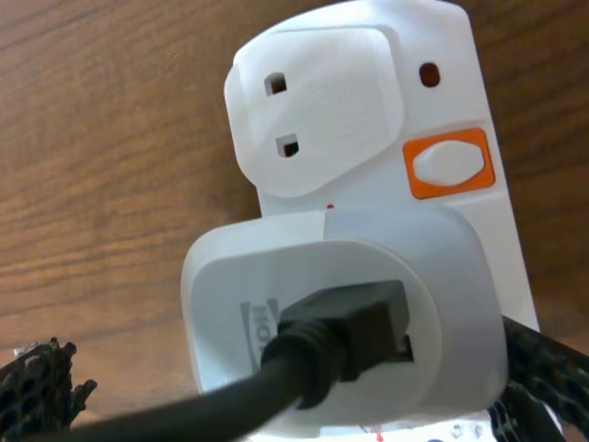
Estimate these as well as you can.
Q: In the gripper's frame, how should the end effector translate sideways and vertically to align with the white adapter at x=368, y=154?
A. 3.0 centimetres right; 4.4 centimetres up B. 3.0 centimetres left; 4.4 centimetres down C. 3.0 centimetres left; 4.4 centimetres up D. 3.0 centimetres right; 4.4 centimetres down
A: A
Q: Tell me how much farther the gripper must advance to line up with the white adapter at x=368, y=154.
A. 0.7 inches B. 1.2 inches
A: B
